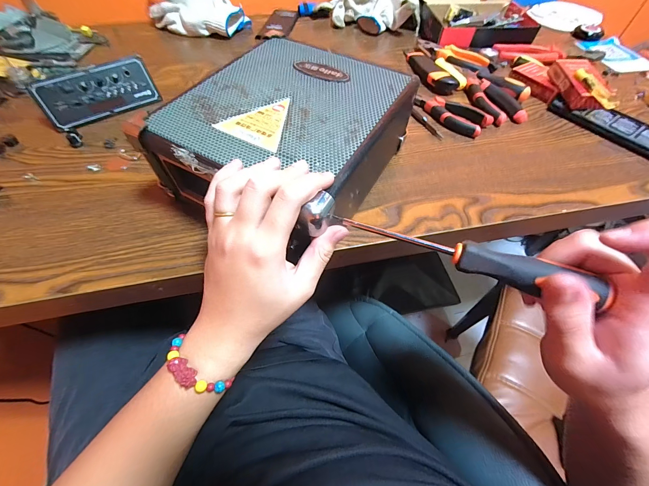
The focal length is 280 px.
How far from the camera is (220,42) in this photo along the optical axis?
597 mm

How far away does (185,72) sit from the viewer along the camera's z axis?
19.94 inches

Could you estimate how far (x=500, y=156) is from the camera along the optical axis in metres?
0.39

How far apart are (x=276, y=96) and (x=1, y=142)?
15.06 inches

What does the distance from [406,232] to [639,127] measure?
1.315ft

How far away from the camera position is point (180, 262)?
0.972ft

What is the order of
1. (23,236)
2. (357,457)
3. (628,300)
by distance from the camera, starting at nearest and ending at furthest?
(628,300), (357,457), (23,236)

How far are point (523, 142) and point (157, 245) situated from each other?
50.1 cm

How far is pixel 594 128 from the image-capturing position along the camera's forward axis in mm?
424

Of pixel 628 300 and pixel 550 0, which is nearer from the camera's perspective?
pixel 628 300

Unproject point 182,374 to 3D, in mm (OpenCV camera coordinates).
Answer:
(-108, 100, 215)

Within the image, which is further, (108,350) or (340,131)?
(108,350)

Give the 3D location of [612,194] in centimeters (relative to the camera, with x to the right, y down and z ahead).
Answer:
(35.5, -6.0, 35.0)

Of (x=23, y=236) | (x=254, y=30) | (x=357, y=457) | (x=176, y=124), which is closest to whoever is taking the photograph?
(x=357, y=457)

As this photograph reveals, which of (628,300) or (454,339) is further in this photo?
(454,339)

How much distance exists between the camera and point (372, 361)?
44.6 cm

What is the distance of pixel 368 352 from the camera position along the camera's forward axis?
0.45 metres

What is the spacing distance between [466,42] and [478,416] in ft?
2.08

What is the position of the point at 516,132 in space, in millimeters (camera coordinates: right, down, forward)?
(287, -165, 423)

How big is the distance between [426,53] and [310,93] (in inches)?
14.57

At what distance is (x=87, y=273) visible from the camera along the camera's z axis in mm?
283

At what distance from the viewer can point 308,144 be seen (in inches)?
10.19

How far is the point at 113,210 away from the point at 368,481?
0.37 metres
